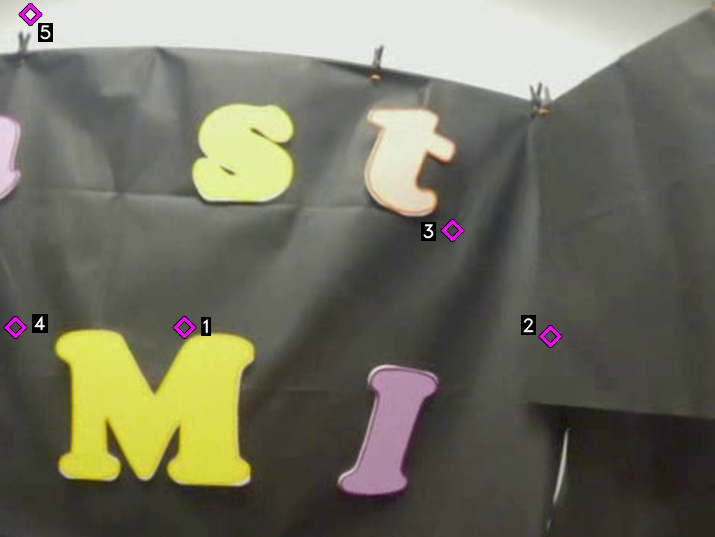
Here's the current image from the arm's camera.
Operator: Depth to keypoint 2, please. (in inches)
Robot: Around 40.3 inches.
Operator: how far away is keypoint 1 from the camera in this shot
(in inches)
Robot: Around 36.0 inches.
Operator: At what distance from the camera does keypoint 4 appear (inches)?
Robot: Around 33.2 inches.
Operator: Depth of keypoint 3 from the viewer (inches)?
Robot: Around 43.3 inches.
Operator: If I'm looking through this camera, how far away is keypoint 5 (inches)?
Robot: Around 39.9 inches.
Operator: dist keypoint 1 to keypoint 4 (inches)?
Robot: Around 13.0 inches.
